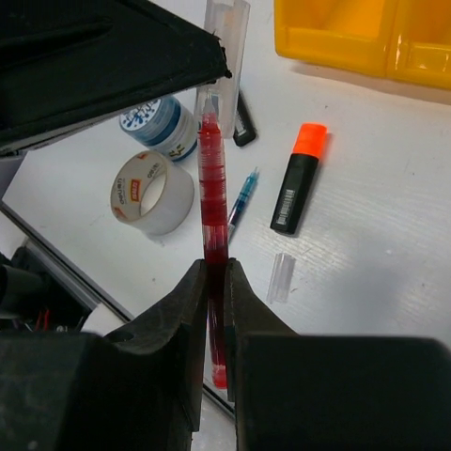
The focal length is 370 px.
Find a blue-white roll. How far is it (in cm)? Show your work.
Position in the image: (158, 127)
Edge pixels: (145, 146), (182, 105)
Size in the image = √((182 - 145)² + (146 - 105)²) = 55 px
True size ≈ 6.0 cm
Distance from the camera = focal length · true size / size in the image = 370 · 6.0 / 55 = 40.4 cm
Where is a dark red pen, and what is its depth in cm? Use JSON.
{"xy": [212, 178], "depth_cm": 12.9}
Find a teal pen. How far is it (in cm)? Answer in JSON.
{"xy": [242, 195], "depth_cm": 36.8}
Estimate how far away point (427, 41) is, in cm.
29.9
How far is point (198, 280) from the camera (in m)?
0.118
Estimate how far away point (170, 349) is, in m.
0.063
